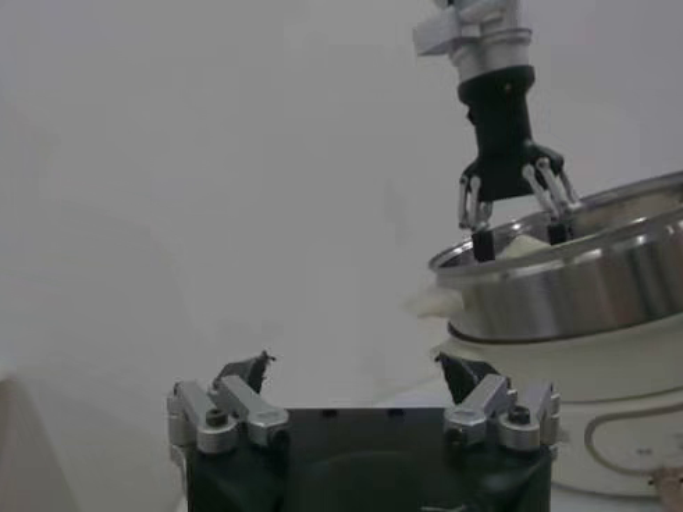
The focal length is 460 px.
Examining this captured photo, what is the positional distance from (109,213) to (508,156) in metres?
0.548

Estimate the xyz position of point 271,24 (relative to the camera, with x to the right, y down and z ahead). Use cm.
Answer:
(-10.4, -34.6, 68.7)

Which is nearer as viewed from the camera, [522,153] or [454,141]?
[522,153]

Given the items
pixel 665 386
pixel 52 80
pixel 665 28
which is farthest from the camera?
pixel 665 28

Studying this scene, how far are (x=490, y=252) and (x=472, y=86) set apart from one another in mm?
159

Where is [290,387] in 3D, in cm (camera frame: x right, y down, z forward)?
(-8.1, 20.7, 72.0)

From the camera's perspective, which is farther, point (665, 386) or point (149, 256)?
point (149, 256)

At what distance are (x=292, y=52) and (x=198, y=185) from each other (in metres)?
0.247

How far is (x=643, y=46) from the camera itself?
0.822 metres

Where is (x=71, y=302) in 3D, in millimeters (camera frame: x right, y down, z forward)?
(-398, 69, 661)

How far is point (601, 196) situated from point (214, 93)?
0.540 m

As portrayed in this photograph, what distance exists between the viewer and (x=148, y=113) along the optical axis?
26.09 inches

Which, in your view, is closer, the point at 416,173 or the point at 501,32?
the point at 501,32

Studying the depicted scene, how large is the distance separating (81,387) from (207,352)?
7.59 inches

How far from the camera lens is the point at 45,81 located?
0.638 m

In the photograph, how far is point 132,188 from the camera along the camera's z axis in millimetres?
665

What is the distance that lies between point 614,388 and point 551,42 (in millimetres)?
651

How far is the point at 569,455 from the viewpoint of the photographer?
1.194ft

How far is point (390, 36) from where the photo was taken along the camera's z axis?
0.720 m

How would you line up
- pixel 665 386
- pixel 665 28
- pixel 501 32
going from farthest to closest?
pixel 665 28, pixel 501 32, pixel 665 386

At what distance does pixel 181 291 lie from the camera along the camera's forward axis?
2.246ft

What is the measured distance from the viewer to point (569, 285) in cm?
34.5

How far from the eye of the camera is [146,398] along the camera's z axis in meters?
0.684
